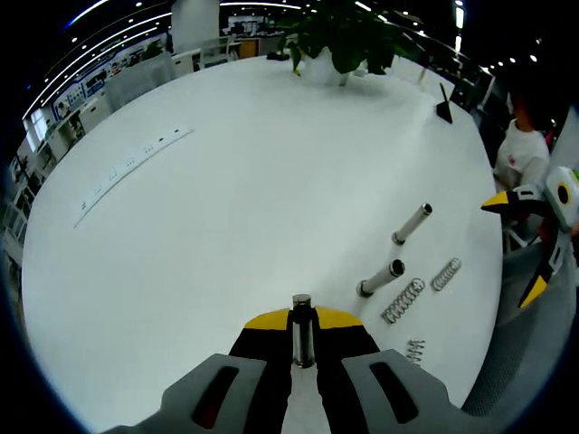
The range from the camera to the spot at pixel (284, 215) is 20 centimetres.
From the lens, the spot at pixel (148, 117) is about 33 centimetres away.
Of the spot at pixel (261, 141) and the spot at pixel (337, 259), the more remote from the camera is the spot at pixel (261, 141).
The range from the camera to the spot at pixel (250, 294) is 15 centimetres.
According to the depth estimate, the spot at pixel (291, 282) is 16 centimetres from the camera.
